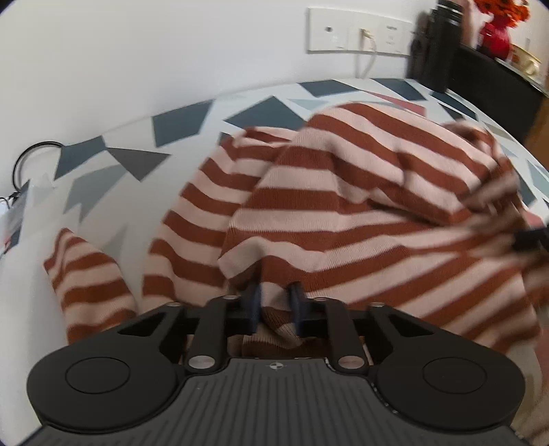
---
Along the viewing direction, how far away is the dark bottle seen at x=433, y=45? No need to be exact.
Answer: 0.38 meters
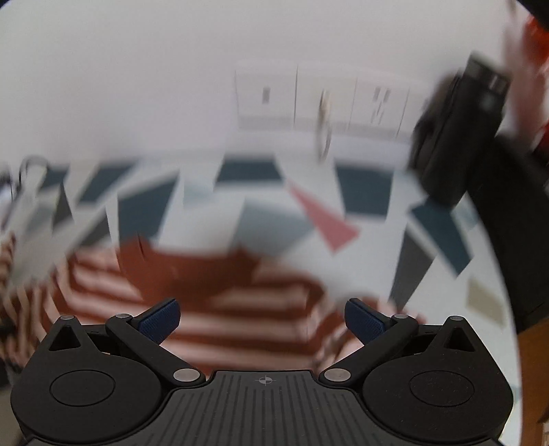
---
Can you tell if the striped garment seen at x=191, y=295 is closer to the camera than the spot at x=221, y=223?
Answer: yes
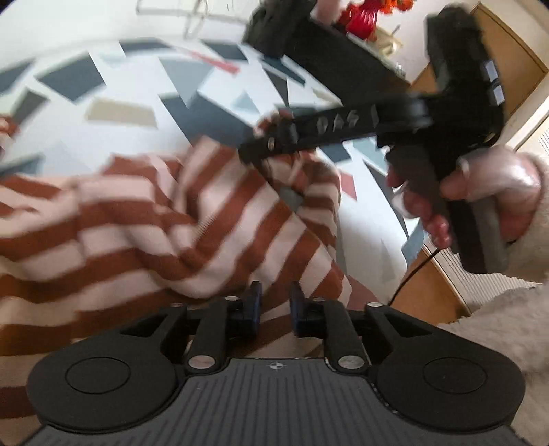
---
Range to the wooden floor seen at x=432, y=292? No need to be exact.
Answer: 1.40 meters
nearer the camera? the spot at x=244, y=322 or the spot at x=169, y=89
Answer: the spot at x=244, y=322
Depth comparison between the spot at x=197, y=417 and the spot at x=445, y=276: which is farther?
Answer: the spot at x=445, y=276
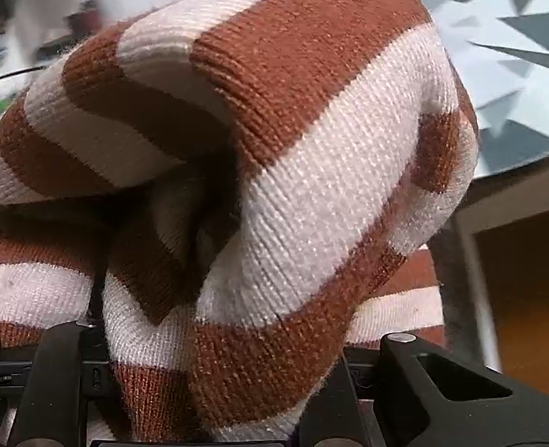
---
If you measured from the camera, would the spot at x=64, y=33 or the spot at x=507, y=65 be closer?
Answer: the spot at x=507, y=65
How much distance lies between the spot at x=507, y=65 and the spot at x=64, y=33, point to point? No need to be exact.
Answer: 0.70 meters
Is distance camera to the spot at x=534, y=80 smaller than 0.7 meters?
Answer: yes
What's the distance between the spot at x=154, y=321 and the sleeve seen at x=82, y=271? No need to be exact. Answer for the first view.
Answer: 0.14 meters
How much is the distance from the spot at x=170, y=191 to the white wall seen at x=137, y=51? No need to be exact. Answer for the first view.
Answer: 0.25 meters
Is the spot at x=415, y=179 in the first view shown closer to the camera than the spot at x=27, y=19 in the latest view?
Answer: yes
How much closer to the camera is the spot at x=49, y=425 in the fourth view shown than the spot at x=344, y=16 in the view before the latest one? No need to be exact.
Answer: 0.44 meters
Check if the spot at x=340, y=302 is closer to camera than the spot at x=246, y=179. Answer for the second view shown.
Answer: yes
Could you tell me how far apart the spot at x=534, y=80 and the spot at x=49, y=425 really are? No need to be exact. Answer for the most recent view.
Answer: 0.62 meters
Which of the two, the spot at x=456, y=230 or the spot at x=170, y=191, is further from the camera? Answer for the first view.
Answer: the spot at x=170, y=191
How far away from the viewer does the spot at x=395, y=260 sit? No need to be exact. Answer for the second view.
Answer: 0.29 meters
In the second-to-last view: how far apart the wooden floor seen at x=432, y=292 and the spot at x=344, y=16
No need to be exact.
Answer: 1.58 meters
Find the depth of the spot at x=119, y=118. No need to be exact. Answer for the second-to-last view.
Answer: 0.22 meters
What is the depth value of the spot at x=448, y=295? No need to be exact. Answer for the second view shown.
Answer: 0.26 meters
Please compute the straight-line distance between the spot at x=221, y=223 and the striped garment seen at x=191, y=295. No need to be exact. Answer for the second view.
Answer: 0.11 meters
